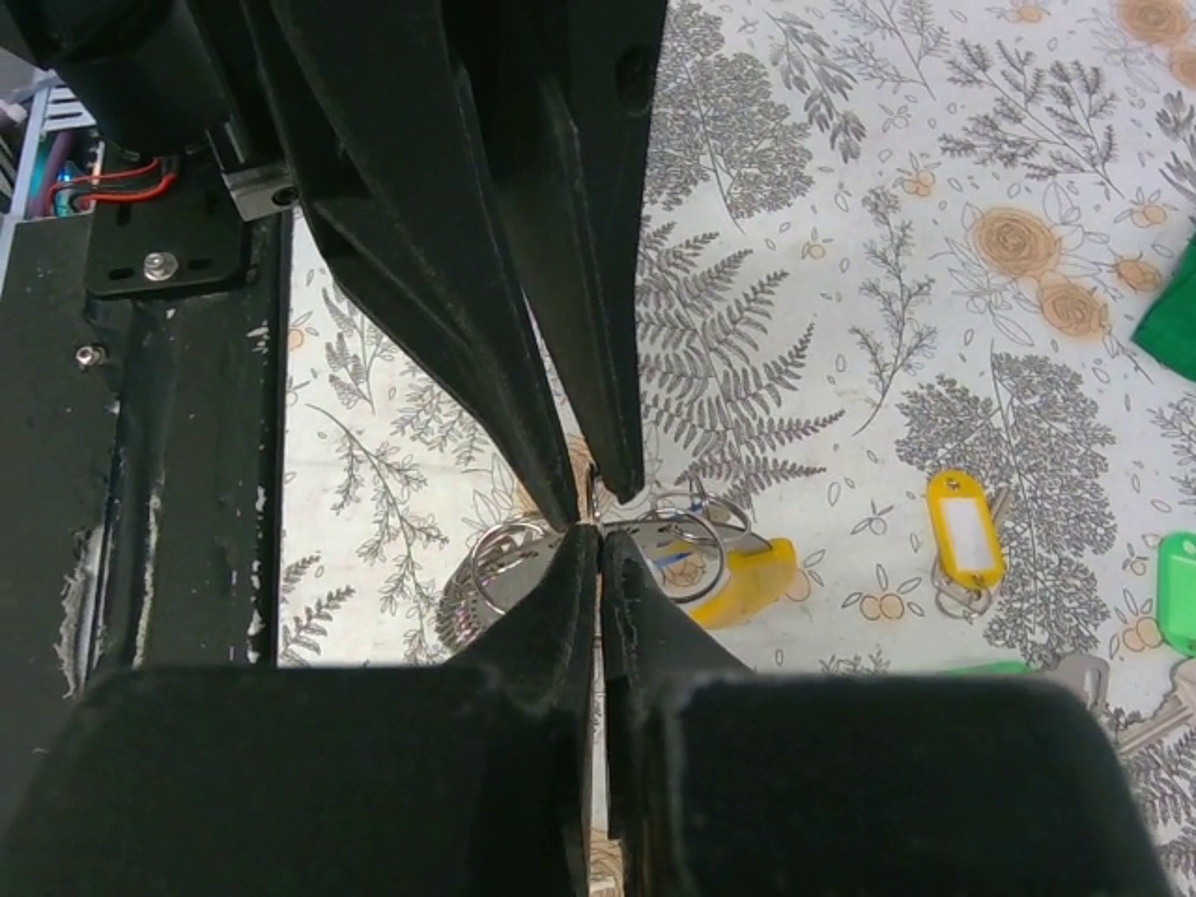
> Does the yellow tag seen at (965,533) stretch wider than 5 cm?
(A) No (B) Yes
(A) No
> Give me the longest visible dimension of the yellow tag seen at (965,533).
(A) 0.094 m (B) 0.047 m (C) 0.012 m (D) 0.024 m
(B) 0.047 m
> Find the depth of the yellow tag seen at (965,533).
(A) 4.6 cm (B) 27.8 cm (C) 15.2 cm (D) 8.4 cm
(B) 27.8 cm
